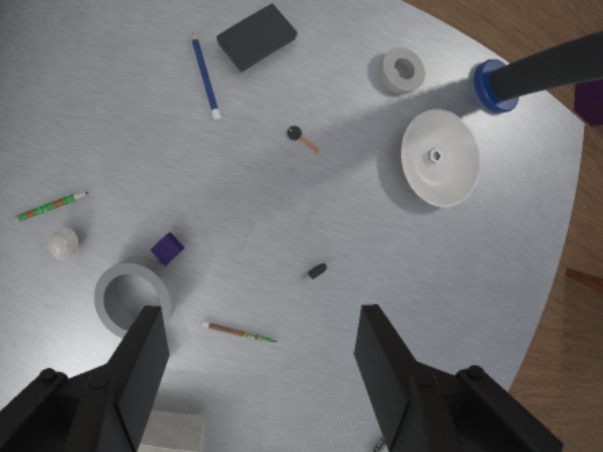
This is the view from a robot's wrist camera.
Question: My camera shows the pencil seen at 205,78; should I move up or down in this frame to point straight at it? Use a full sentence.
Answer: To be aimed dead at the pencil seen at 205,78, I should move in my camera view up.

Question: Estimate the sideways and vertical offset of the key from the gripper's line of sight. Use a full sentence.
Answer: Lining up the fingers on the key means moving them 0.05 metres right and 0.04 metres up.

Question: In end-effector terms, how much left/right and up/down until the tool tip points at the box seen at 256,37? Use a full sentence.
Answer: For the TCP to aim directly at the box seen at 256,37, the required in-plane correction is 0.00 metres left and 0.18 metres up.

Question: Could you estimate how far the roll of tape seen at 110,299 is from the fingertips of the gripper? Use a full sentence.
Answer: The straight-line distance between the gripper tips and the roll of tape seen at 110,299 is 0.37 metres.

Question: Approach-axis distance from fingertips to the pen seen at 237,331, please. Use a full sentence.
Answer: The fingertips would draw even with the pen seen at 237,331 after a forward move of 0.29 metres.

